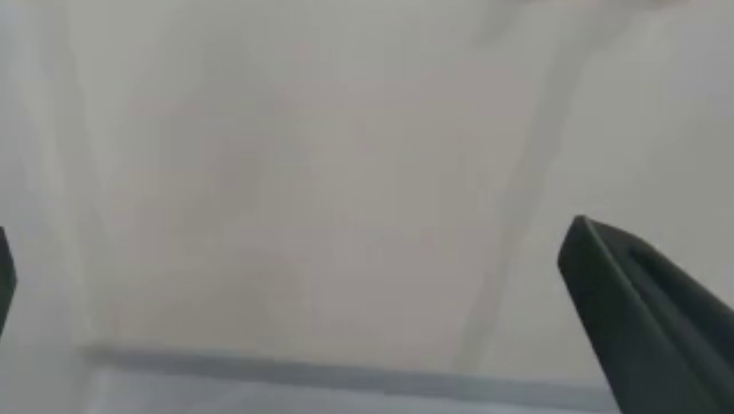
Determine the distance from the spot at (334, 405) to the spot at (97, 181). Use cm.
Roughly 42.6 centimetres in a straight line.

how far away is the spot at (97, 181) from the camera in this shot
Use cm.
The spot at (97, 181) sits about 66.5 centimetres away.

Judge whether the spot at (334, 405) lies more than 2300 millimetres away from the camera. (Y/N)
N

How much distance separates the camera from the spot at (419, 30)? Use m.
Looks like 0.591 metres.

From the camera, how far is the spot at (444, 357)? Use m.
Depth: 0.840 metres.

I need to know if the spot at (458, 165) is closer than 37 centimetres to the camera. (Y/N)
N

